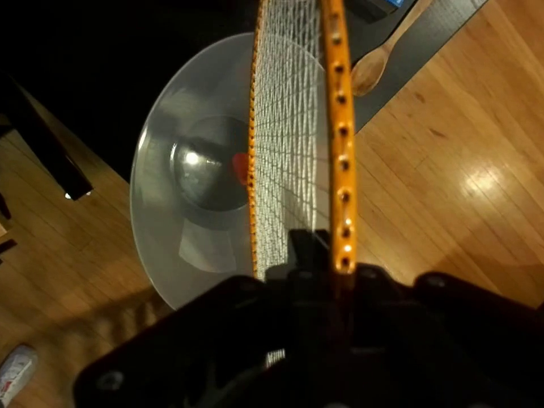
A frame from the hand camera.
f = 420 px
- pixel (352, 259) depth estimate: 12.4 cm.
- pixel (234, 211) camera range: 68.3 cm.
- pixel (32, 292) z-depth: 138.1 cm.
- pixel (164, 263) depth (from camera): 39.5 cm.
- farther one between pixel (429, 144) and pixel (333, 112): Pixel (429, 144).
